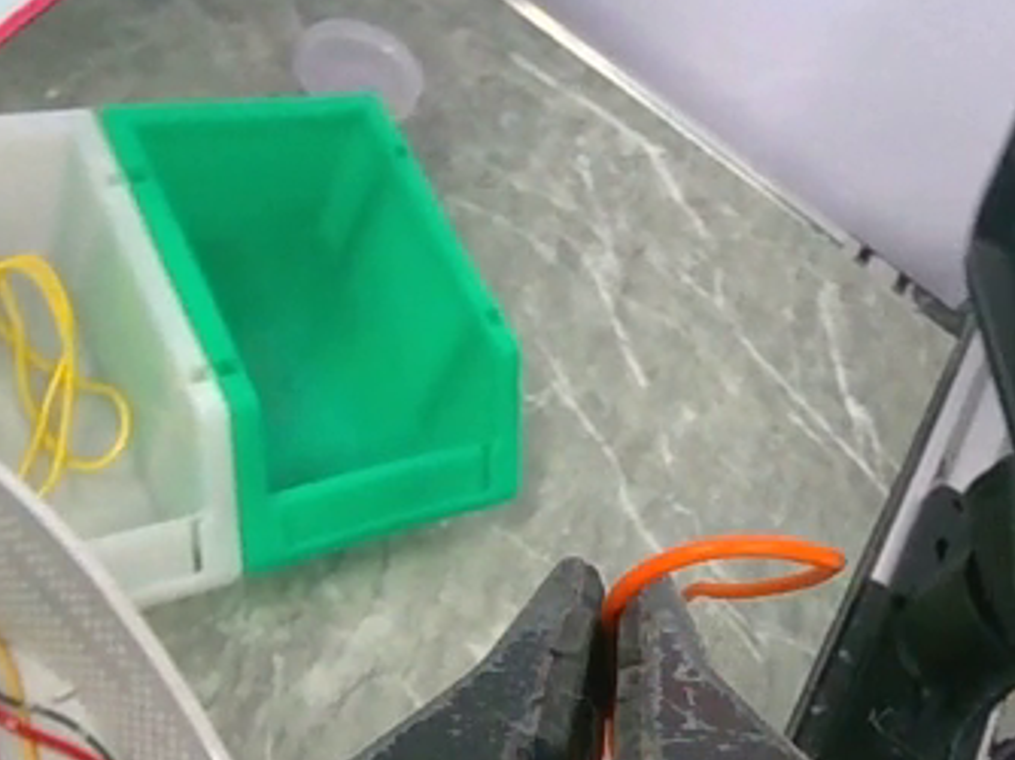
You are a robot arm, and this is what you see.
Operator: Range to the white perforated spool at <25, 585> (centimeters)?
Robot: 30.9 cm.
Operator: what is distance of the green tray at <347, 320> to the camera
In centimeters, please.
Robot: 59.3 cm.
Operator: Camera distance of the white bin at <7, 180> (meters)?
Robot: 0.487 m.
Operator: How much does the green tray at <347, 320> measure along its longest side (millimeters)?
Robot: 184 mm.
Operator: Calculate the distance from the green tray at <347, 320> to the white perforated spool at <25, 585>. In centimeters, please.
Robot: 29.7 cm.
